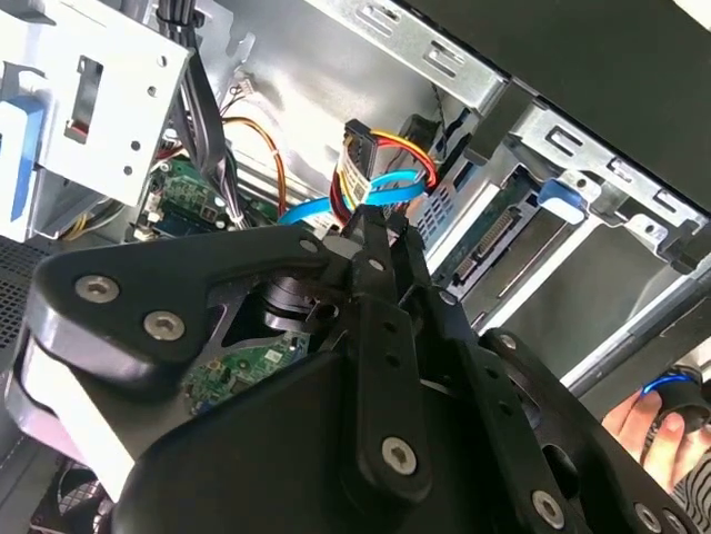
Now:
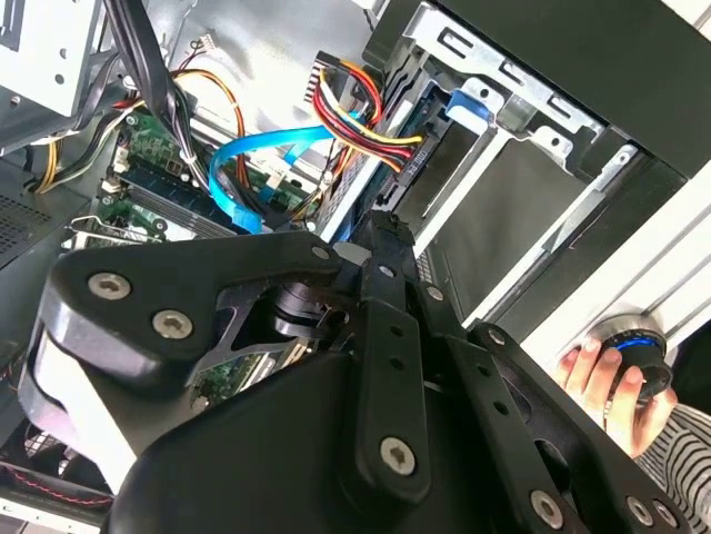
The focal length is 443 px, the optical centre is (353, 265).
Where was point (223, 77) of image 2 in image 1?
[263, 124]
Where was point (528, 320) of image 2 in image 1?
[608, 402]
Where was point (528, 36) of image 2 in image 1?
[645, 137]
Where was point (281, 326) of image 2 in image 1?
moved
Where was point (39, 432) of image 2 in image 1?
[71, 487]
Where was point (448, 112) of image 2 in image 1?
[539, 200]
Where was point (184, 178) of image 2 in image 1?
[220, 225]
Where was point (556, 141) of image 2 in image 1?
[650, 228]
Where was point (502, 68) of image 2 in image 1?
[610, 165]
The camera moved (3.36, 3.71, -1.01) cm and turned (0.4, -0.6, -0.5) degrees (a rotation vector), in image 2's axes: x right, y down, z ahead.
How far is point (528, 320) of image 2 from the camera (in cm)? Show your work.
Same point in image 1: (608, 402)
Lens distortion: small
With the camera's turn undone = (608, 402) rotated by (-0.4, 0.6, 0.5) degrees = (614, 409)
Disparity in y = 409 - 320 = 89 px
Pixels from centre = 409 - 265 = 144 px
Depth = (focal length × move down - pixels from centre × move ahead) / disparity = (443 × 3.71 - 144 × (-1.01)) / 89 = (1643.53 - (-145.44)) / 89 = 1788.97 / 89 = 20.1 cm
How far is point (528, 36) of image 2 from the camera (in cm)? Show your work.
Same point in image 1: (645, 137)
Lens distortion: small
With the camera's turn undone = (645, 137) rotated by (-0.4, 0.6, 0.5) degrees = (652, 142)
Disparity in x = 652 - 528 = 124 px
Pixels from centre = 652 - 353 = 299 px
Depth = (focal length × move right - pixels from centre × move ahead) / disparity = (443 × 3.36 - 299 × (-1.01)) / 124 = (1488.48 - (-301.99)) / 124 = 1790.47 / 124 = 14.4 cm
